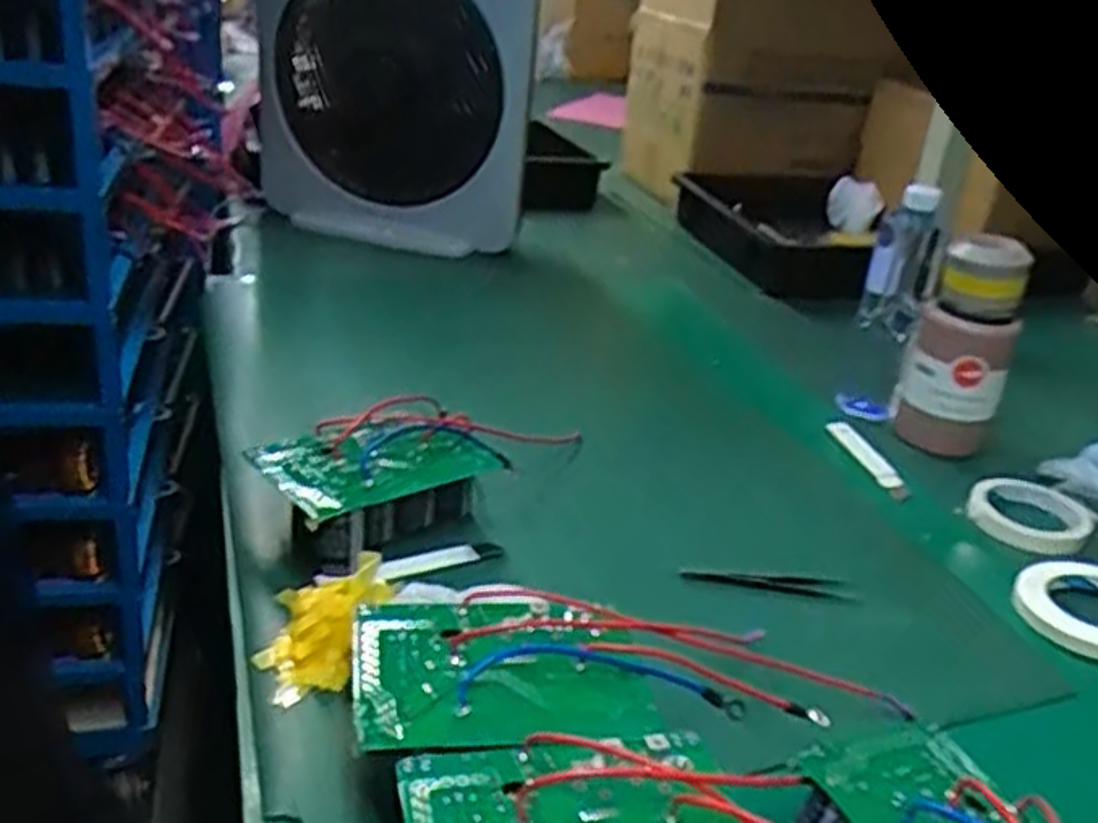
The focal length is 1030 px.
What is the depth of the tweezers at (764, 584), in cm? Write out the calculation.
Edge pixels: (676, 573), (844, 592)
Real span across the view ≈ 12.5 cm
Span in pixels = sqrt((844 - 676)^2 + (592 - 573)^2) = 169 px
Depth = focal length * real span / span in pixels = 1030 * 12.5 / 169 = 76.2 cm
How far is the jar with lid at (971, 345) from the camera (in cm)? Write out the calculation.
Edge pixels: (993, 233), (931, 454)
Real span across the view ≈ 21.6 cm
Span in pixels = sqrt((993 - 931)^2 + (454 - 233)^2) = 230 px
Depth = focal length * real span / span in pixels = 1030 * 21.6 / 230 = 96.7 cm
